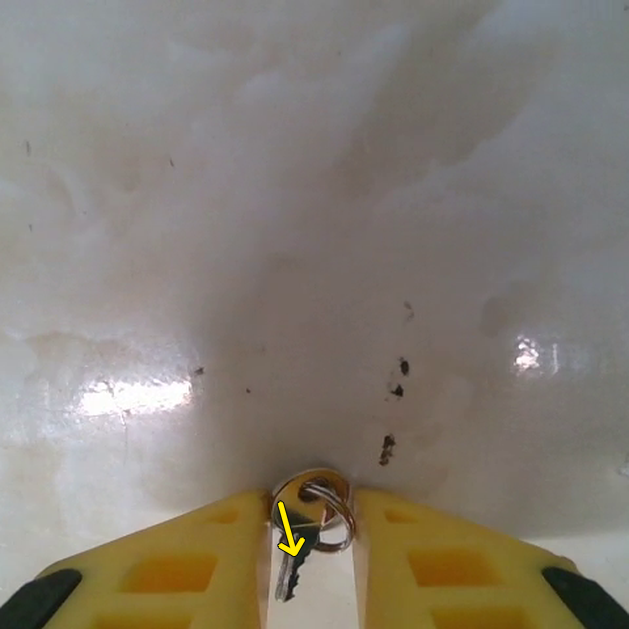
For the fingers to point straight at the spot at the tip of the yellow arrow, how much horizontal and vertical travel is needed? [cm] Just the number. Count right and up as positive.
-0.3, -0.5
